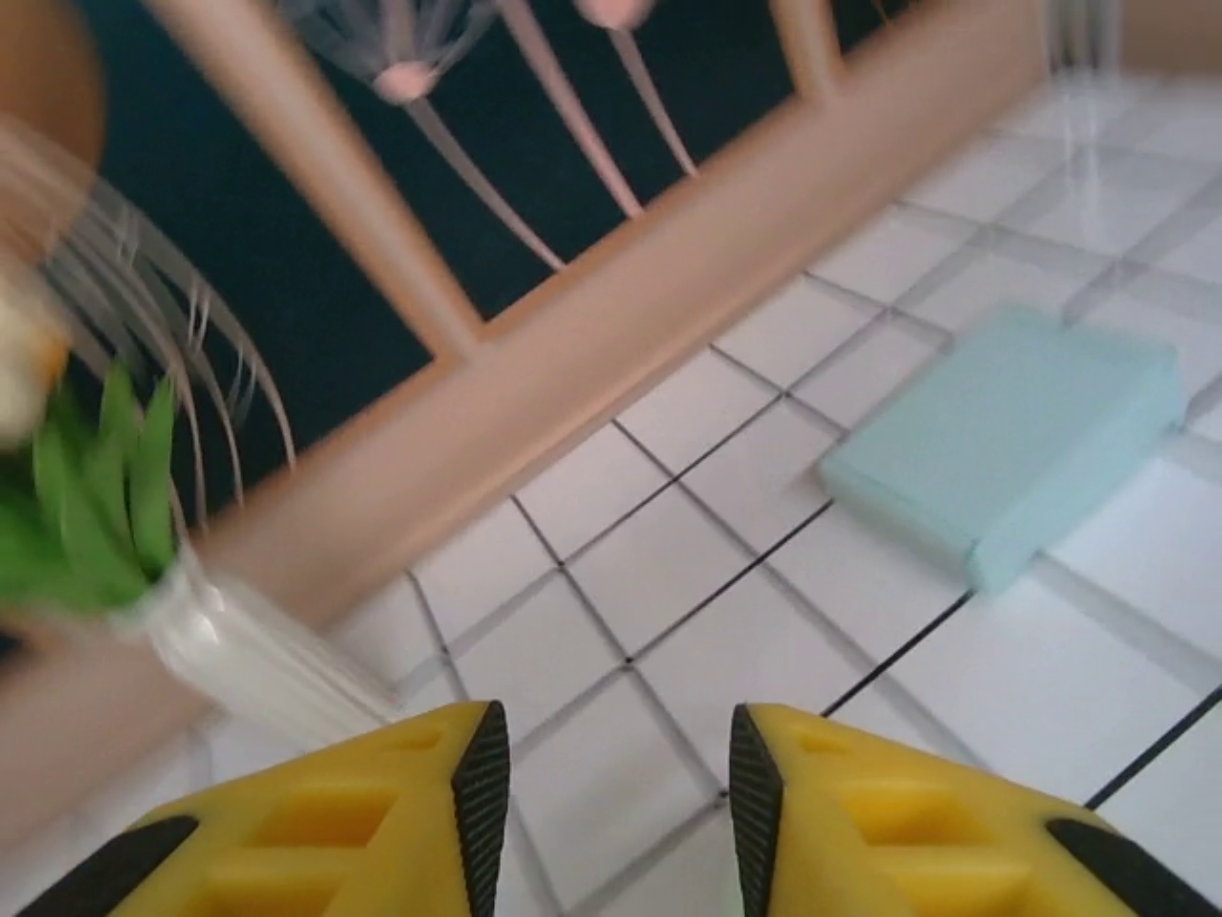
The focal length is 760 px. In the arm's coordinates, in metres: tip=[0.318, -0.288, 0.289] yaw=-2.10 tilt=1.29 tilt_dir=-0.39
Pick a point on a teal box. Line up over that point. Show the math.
Teal box: at (986, 459)
Going straight down, the gripper lands: below the image
Offset right in the image: about 0.095 m
Offset up in the image: about 0.234 m
Image right, in the arm's axes = (cos(yaw), sin(yaw)) = (cos(-2.10), sin(-2.10)) = (-0.505, -0.863)
Image up, in the arm's axes = (-sin(yaw), cos(yaw)) = (0.863, -0.505)
Move = offset right * image right + offset up * image up = 0.095 * (-0.505, -0.863) + 0.234 * (0.863, -0.505) = (0.154, -0.200) m
New position = tip + move = (0.318, -0.288) + (0.154, -0.200) = (0.472, -0.488) m
Length of the move = sqrt(0.154^2 + (-0.200)^2) = 0.252 m
Lined up before the move (within 0.02 m)? 0.252 >= 0.02, so no
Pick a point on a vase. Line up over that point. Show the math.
Vase: at (218, 635)
Going straight down, the gripper lands: below the image
Offset right in the image: about -0.294 m
Offset up in the image: about 0.177 m
Image right, in the arm's axes = (cos(yaw), sin(yaw)) = (cos(-2.10), sin(-2.10)) = (-0.505, -0.863)
Image up, in the arm's axes = (-sin(yaw), cos(yaw)) = (0.863, -0.505)
Move = offset right * image right + offset up * image up = -0.294 * (-0.505, -0.863) + 0.177 * (0.863, -0.505) = (0.301, 0.164) m
New position = tip + move = (0.318, -0.288) + (0.301, 0.164) = (0.619, -0.124) m
Length of the move = sqrt(0.301^2 + 0.164^2) = 0.343 m
Lined up before the move (within 0.02 m)? 0.343 >= 0.02, so no
